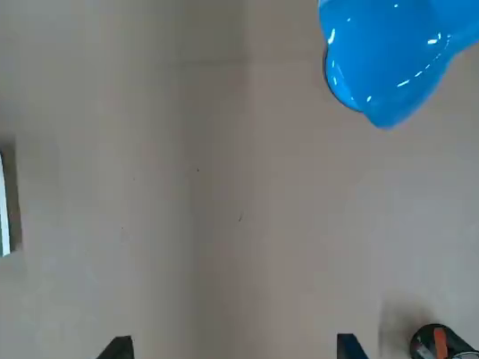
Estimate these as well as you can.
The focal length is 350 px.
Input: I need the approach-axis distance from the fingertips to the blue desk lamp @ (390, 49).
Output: Looks like 0.086m.
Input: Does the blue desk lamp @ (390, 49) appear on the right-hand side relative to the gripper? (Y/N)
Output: Y
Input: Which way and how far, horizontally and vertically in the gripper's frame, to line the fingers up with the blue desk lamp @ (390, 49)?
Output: You'd move 0.095m right and 0.154m up.
